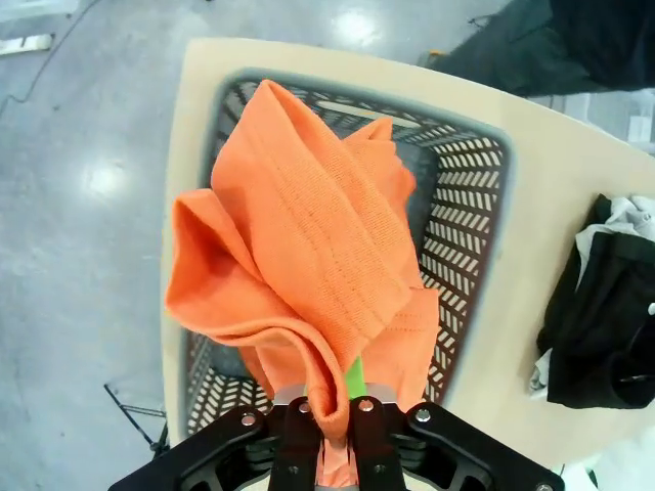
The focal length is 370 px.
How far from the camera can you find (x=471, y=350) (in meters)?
0.428

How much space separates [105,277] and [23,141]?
0.649m

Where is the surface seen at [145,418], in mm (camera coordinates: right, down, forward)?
(-763, 728, 1324)

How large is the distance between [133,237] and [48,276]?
1.437 feet

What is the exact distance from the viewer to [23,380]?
1.227 m

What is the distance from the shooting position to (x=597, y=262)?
365 mm

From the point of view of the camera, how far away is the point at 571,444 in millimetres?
522

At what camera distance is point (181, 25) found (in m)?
1.040

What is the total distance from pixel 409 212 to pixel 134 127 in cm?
110.3

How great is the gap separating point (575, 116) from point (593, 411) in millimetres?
1237

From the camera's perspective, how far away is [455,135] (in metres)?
0.277

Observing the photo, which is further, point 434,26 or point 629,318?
point 434,26

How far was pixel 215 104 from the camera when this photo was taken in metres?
0.219

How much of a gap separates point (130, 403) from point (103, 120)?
113.2cm

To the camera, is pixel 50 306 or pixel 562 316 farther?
pixel 50 306

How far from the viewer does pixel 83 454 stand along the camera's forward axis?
1.348m

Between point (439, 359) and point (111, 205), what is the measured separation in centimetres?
122.8

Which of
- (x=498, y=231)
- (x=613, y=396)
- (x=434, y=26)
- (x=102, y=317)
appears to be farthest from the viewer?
(x=102, y=317)

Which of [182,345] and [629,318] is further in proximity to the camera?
[629,318]

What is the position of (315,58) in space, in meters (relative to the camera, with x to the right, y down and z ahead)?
(-0.010, -0.188, 0.336)

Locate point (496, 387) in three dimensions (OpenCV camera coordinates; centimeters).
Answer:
(23.7, 19.4, 45.0)

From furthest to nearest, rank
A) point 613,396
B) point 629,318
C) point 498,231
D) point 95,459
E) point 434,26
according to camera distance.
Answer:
point 95,459
point 434,26
point 629,318
point 613,396
point 498,231

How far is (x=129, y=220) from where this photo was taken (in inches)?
46.11
